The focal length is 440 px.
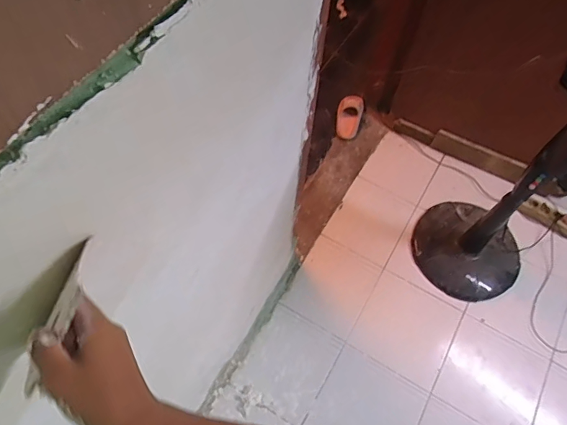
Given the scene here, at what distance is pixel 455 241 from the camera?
5.240 feet

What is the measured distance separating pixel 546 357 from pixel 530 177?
0.661 metres

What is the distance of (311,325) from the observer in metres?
1.469

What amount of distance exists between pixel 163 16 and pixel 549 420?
1620 mm

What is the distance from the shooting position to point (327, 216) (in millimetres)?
1681

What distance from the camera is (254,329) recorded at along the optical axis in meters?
1.454

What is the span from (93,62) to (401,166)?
1.623 metres

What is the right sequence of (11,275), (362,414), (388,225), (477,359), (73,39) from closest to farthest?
(73,39), (11,275), (362,414), (477,359), (388,225)

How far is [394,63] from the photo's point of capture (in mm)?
1700

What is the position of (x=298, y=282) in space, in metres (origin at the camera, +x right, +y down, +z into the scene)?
(0.052, 0.249, 1.569)

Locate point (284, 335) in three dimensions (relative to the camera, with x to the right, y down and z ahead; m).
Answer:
(0.003, 0.404, 1.445)

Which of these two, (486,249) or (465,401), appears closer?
(465,401)

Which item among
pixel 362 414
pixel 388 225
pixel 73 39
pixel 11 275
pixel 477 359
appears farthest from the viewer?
pixel 388 225

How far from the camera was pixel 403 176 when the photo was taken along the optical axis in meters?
1.816

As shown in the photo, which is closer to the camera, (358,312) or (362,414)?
(362,414)

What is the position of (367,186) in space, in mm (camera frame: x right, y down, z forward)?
(338, -103, 1768)

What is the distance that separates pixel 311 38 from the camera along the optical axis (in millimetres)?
694

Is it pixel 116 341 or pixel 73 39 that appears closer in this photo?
pixel 73 39

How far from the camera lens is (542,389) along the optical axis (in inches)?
55.98

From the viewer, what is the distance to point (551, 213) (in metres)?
1.676

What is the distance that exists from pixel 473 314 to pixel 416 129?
788 mm

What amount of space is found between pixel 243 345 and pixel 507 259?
1.020 metres

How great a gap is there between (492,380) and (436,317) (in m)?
0.257
